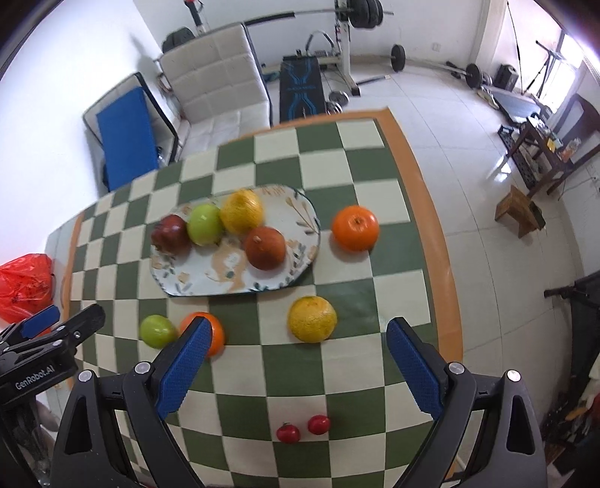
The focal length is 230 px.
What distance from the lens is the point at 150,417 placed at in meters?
0.045

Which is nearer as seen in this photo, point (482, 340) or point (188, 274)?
point (188, 274)

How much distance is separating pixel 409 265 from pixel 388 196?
0.367ft

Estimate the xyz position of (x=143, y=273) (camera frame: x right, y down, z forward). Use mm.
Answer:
(-279, 35, 351)

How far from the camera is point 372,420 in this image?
0.238 metres

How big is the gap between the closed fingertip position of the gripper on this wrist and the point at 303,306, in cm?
12.7

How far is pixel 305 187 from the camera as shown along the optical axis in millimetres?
351

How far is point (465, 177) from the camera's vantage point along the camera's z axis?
1.072 meters

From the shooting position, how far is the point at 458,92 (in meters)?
1.318

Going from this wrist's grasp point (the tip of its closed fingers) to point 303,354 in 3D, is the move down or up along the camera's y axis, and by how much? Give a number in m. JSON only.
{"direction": "down", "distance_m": 0.093}

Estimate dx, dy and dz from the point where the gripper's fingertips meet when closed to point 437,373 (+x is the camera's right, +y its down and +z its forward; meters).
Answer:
(0.049, 0.006, -0.065)

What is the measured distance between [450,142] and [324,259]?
1.489 meters

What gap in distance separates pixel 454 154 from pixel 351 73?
1112 mm

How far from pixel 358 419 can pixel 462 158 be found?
154.5 centimetres

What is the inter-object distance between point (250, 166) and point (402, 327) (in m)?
0.365

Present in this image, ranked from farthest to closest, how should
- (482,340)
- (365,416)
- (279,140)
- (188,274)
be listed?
(482,340) → (279,140) → (188,274) → (365,416)

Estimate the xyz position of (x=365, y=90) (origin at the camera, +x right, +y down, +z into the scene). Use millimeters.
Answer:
(516, -1257, 1391)

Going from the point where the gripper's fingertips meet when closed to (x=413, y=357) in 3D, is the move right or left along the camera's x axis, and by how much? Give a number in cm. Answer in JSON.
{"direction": "right", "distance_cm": 4.6}

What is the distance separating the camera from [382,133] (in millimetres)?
365

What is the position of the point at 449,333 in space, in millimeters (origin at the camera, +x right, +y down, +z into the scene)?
(208, 108, 256)

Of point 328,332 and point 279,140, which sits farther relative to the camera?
point 279,140

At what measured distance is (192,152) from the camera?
82.5cm

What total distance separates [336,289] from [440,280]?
15.0 centimetres

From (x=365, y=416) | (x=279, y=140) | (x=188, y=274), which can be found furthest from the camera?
(x=279, y=140)

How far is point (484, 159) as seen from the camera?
1091 millimetres

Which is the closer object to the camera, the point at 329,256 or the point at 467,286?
the point at 329,256

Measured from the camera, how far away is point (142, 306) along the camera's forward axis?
1.092 feet
